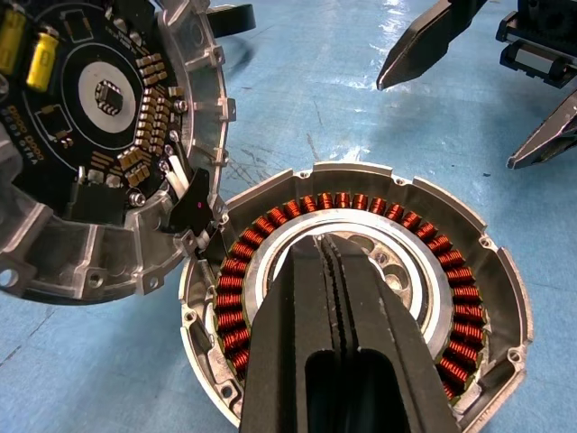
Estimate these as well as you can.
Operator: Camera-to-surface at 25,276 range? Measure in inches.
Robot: ~2.3 inches
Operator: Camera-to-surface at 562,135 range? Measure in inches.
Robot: ~5.5 inches
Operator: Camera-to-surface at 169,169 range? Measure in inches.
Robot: ~3.8 inches
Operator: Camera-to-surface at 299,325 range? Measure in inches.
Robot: ~2.4 inches
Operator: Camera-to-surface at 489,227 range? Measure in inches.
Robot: ~5.8 inches
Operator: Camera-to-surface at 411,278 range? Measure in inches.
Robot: ~4.1 inches
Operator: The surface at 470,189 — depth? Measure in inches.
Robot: ~6.4 inches
